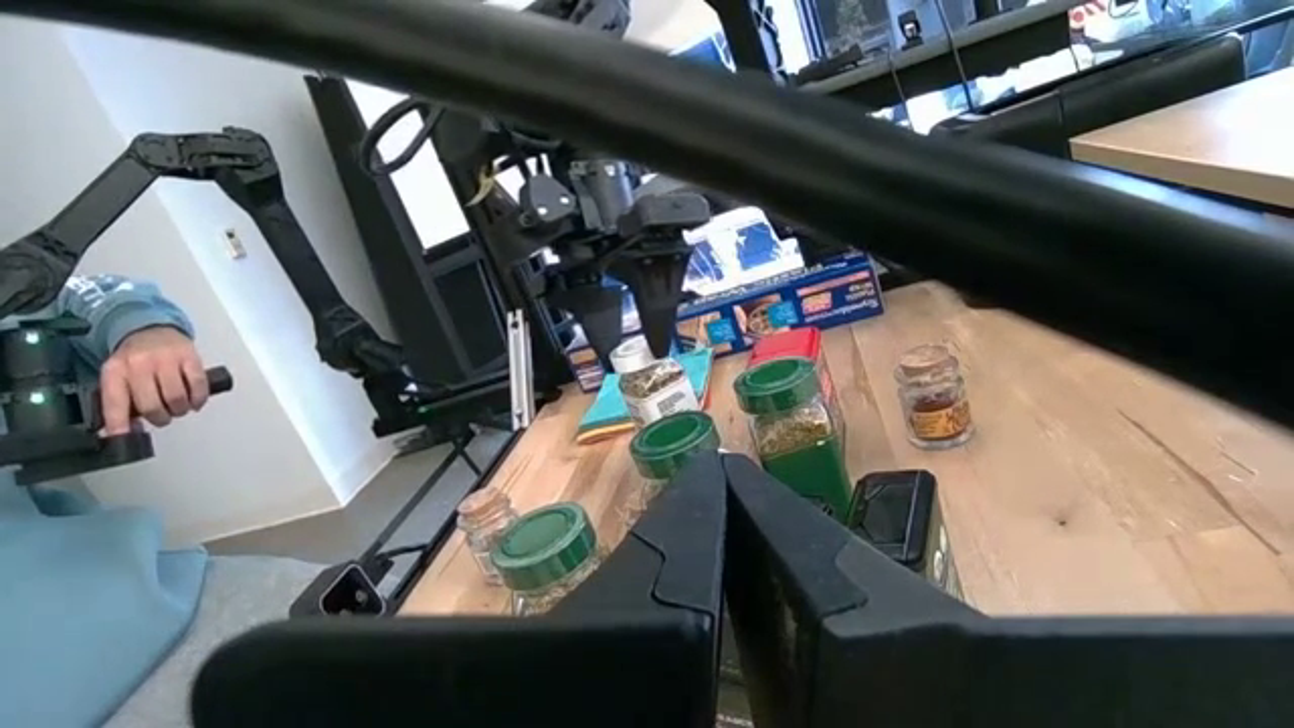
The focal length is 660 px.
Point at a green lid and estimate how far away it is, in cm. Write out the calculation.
Position in the image: (546, 547)
Edge pixels: (500, 572), (587, 520)
Size in the image = √((587 - 500)² + (572 - 520)²) = 101 px
True size ≈ 4.1 cm
Depth = focal length × true size / size in the image = 660 × 4.1 / 101 = 26.8 cm
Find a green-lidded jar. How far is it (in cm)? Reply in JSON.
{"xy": [779, 385], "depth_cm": 33.5}
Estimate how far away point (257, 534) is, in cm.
241.9
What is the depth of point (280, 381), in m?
2.28
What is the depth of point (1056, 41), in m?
0.96
